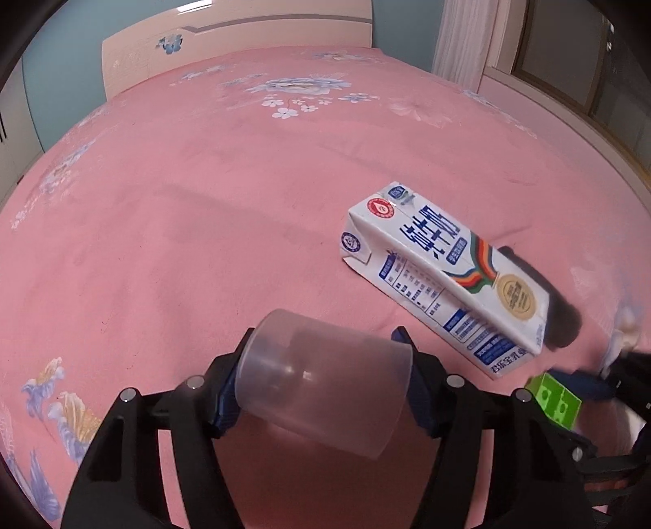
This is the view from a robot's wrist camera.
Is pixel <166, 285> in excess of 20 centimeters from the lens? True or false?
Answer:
False
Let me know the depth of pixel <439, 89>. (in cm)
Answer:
Around 52 centimeters.
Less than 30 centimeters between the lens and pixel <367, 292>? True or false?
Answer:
True
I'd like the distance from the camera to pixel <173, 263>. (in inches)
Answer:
6 inches from the camera.
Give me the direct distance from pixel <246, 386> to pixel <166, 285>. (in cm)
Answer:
~9 centimeters
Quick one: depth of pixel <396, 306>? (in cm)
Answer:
Depth: 13 centimeters.
